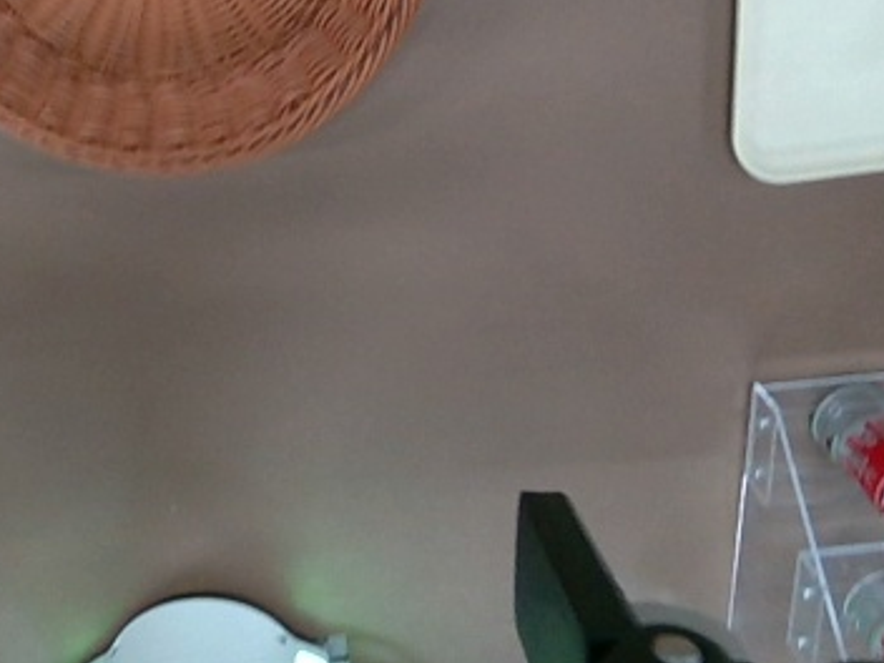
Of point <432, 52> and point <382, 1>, point <432, 52> is lower.
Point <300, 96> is 2 inches above the tabletop.
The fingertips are 16 inches off the tabletop.
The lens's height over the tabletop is 21 inches.
